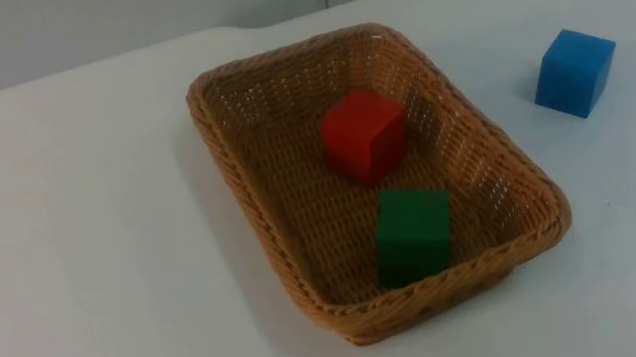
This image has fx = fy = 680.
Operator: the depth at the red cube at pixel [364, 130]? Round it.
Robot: approx. 52cm
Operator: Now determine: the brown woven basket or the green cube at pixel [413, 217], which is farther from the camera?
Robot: the brown woven basket
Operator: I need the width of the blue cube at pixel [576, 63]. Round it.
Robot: approx. 6cm
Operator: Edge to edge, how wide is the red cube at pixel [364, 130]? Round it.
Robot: approx. 7cm
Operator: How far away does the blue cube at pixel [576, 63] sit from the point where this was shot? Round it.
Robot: approx. 58cm
